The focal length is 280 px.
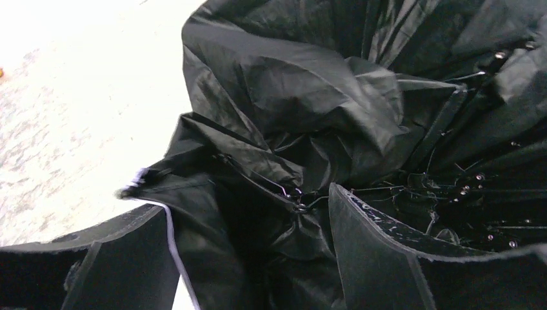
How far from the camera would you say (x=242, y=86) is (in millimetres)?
181

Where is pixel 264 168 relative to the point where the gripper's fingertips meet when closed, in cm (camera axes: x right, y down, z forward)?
(0.1, -0.9, 3.5)

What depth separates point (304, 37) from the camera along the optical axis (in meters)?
0.22

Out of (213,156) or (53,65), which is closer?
(213,156)

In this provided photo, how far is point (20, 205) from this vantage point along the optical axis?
13.76 inches

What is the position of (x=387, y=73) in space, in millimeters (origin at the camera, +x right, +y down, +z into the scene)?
(60, -44, 145)

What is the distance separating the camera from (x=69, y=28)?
416mm

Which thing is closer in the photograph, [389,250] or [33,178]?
[389,250]

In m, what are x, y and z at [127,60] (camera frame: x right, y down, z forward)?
(-0.215, -0.142, 0.408)

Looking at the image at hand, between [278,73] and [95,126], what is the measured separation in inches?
13.02

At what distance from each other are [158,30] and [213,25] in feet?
0.86

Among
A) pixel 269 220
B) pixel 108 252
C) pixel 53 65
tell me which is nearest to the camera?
pixel 108 252

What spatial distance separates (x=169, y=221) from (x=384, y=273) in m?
0.08

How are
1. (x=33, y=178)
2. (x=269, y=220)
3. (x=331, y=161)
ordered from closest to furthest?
(x=331, y=161)
(x=269, y=220)
(x=33, y=178)

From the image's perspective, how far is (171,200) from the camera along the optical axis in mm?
114

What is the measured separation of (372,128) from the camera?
0.14 m

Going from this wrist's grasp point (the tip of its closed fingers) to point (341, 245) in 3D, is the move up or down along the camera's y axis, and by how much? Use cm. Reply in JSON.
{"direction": "down", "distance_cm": 2.0}

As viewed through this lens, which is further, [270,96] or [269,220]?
[269,220]

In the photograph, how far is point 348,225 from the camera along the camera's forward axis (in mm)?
107

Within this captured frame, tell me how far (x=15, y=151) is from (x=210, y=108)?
0.34 metres

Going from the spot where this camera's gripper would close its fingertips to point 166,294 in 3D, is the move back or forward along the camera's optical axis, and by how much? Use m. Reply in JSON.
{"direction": "back", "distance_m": 0.042}

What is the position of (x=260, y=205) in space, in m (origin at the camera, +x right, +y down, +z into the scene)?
(-0.008, 0.033, 0.187)

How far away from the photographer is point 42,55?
408 mm

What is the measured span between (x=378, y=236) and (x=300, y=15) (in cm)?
18.8

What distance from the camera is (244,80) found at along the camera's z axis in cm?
17.6

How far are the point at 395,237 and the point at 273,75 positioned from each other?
11.5cm

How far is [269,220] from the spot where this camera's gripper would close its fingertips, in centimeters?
4.7
